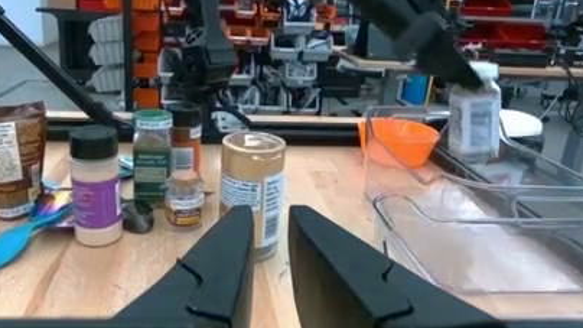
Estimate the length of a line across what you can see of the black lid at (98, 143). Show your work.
Real size ≈ 4.1 cm
Endpoints: (71, 143), (117, 143)
Apparent size = 117 − 71 = 46 px
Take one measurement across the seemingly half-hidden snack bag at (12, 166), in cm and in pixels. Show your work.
Real size ≈ 11.1 cm
Endpoints: (5, 107), (18, 215)
Apparent size = √((18 − 5)² + (215 − 107)²) = 109 px
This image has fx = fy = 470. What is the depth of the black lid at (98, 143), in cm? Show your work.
Depth = focal length × real size / apparent size = 470 × 4.1 / 46 = 41.9 cm
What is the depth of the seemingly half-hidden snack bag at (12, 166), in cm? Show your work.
Depth = focal length × real size / apparent size = 470 × 11.1 / 109 = 47.9 cm
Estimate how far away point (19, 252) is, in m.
0.429
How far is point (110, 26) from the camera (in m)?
2.638
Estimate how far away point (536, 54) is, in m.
2.317
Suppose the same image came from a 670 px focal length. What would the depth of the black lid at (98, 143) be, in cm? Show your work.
Depth = focal length × real size / apparent size = 670 × 4.1 / 46 = 59.7 cm
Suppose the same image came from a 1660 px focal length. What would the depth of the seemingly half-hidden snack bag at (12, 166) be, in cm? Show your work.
Depth = focal length × real size / apparent size = 1660 × 11.1 / 109 = 169.0 cm
